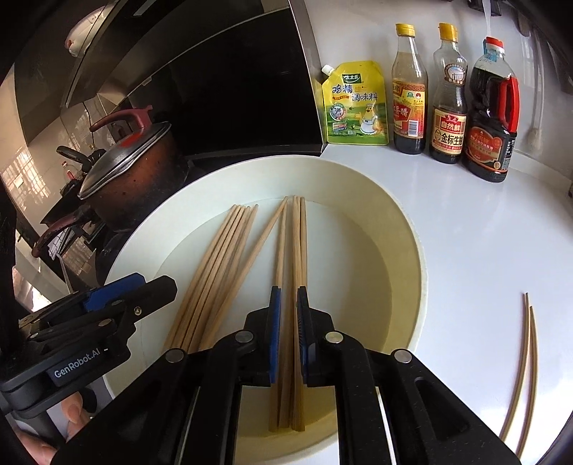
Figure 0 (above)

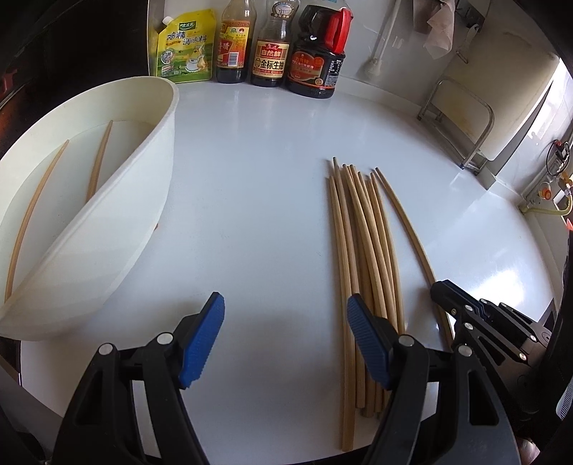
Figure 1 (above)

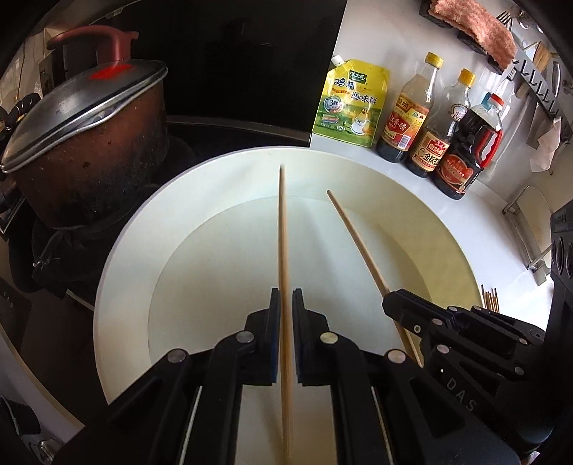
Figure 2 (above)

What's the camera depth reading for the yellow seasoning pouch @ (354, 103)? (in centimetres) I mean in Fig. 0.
About 34.6 cm.
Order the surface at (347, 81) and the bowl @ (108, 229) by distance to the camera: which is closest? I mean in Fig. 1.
Closer: the bowl @ (108, 229)
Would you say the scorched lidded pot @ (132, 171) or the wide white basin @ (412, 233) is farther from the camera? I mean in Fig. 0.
The scorched lidded pot is further away.
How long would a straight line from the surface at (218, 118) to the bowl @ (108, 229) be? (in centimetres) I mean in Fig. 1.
I'd say 23.5 cm.
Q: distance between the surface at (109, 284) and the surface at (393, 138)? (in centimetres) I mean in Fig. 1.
roughly 42.1 cm
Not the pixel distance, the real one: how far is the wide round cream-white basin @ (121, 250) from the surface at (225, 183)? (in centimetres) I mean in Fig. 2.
I'd say 10.8 cm.
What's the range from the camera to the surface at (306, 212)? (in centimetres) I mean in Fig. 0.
It's 24.8 cm away.
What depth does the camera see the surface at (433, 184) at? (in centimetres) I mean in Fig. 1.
Depth: 27.0 cm.
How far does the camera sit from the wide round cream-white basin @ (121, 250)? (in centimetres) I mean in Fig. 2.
It's roughly 10.9 cm from the lens.
